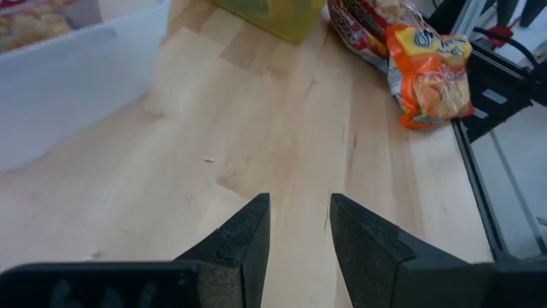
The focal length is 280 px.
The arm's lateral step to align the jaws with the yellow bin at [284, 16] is 0.1 in left.
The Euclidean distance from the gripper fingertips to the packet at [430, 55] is 9.7 in.
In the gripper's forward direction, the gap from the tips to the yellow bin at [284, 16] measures 9.0 in.
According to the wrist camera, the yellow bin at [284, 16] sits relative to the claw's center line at 3.7 in up.
